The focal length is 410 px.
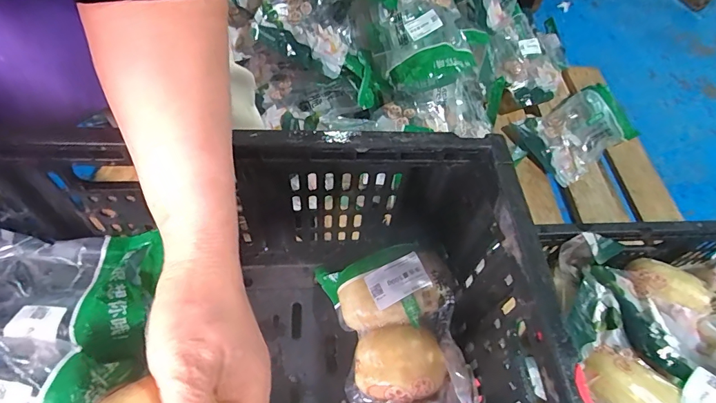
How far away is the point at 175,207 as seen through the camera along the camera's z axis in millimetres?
245

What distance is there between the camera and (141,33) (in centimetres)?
26.5

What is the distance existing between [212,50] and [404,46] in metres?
0.569

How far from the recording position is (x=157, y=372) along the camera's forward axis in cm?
20.7

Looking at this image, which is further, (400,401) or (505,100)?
(505,100)

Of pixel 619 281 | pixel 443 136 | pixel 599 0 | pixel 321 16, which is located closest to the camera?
pixel 443 136

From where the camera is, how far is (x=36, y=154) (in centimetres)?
31.7

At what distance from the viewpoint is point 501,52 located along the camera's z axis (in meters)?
1.041

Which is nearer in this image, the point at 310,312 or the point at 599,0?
the point at 310,312

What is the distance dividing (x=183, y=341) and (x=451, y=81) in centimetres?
73.8

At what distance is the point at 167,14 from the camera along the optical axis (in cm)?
26.7

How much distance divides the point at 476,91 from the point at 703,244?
547mm

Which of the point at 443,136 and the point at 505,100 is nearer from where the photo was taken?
the point at 443,136

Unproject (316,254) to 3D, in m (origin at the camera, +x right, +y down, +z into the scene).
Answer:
(-0.048, 0.062, 0.479)

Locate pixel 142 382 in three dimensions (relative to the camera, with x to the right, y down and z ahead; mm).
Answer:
(-115, 96, 222)

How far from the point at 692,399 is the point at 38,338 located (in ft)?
2.215

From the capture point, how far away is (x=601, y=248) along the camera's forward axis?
57.4 centimetres

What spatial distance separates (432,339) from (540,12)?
1.615 metres

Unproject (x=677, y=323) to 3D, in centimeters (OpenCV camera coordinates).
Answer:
(40.8, 15.6, 52.3)

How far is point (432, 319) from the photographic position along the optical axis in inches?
16.74

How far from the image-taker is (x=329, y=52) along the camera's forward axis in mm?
838

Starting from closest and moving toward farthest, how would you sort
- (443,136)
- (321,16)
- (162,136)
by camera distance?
(162,136)
(443,136)
(321,16)

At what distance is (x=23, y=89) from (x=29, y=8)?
0.335 ft
